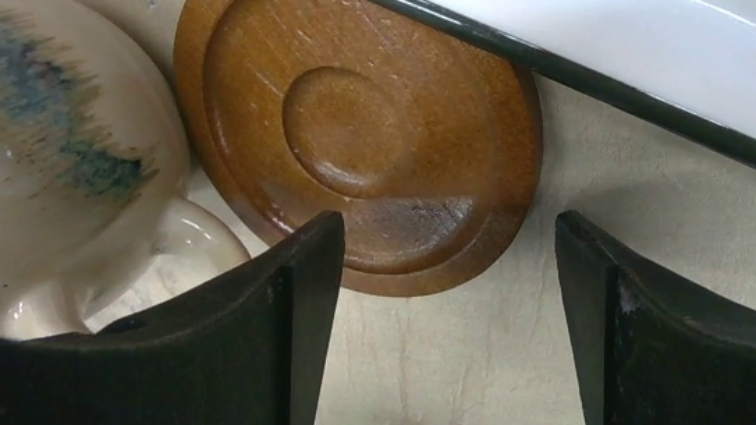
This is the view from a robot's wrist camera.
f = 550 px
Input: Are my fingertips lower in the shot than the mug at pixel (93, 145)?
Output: yes
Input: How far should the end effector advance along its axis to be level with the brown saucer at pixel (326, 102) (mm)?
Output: 30 mm
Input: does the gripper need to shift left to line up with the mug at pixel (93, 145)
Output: yes
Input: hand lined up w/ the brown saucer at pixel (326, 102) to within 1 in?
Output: no
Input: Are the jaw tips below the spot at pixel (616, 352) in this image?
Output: no
